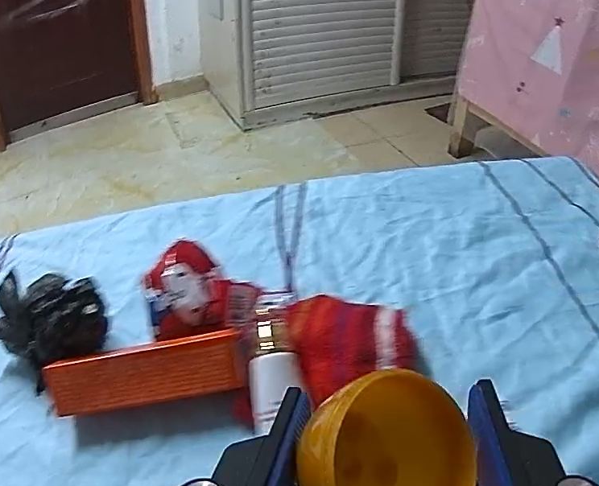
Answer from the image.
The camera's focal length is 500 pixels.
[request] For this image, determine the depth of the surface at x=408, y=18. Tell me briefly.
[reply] Close to 2.10 meters.
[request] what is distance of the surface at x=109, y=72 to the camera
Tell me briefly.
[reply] 2.26 meters, roughly.
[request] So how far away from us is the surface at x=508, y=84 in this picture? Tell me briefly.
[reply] Roughly 1.49 meters from the viewpoint.
